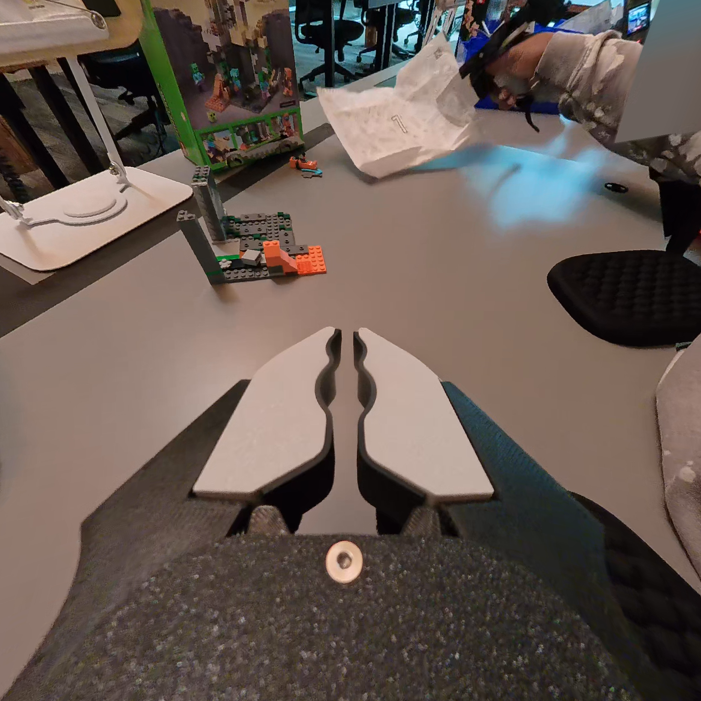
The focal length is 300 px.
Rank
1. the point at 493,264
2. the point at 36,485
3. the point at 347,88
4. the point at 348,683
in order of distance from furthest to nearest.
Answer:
the point at 347,88 → the point at 493,264 → the point at 36,485 → the point at 348,683

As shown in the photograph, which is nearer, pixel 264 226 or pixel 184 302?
pixel 184 302

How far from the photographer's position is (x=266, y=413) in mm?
82

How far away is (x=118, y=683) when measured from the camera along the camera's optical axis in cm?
3.7

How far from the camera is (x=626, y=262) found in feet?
1.147

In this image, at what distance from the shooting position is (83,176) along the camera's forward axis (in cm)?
186.0

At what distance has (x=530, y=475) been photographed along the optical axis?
0.222 ft

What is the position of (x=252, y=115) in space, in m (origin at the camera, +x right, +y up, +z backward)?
(-0.155, 0.369, -0.479)

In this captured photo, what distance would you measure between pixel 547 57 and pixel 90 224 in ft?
2.169

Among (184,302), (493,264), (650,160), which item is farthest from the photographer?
(650,160)

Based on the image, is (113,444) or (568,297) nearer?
(113,444)

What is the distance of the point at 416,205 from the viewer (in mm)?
451

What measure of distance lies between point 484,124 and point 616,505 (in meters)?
0.790

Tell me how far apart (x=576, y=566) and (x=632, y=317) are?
13.59 inches

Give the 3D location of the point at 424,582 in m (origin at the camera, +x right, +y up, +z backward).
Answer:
(0.011, -0.036, -0.047)

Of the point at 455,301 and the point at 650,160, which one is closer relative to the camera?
the point at 455,301

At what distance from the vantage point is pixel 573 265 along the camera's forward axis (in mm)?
347

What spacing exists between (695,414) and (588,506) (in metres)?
0.116

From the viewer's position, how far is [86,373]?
0.260 meters

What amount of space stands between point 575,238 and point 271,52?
51.2cm

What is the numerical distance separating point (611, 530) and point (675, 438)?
0.099 metres

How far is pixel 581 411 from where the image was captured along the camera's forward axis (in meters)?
0.255

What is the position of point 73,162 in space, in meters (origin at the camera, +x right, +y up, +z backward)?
(-1.819, 1.231, -1.986)
